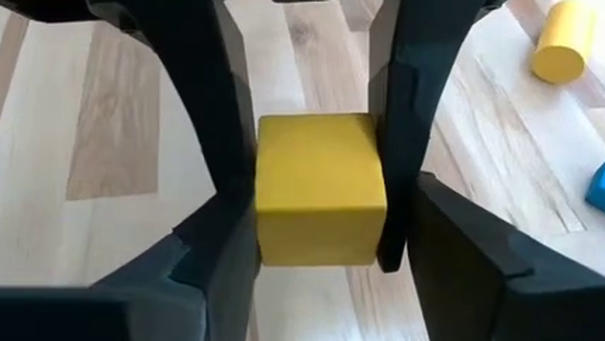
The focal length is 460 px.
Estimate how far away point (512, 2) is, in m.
0.358
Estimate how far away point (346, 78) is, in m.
0.295
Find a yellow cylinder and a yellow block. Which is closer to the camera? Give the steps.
Yellow cylinder: at (560, 58), depth ≈ 28.9 cm
Yellow block: at (320, 179), depth ≈ 10.6 cm
Comparison: 10.6 < 28.9
Closer to the camera: yellow block
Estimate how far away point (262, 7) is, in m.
0.336
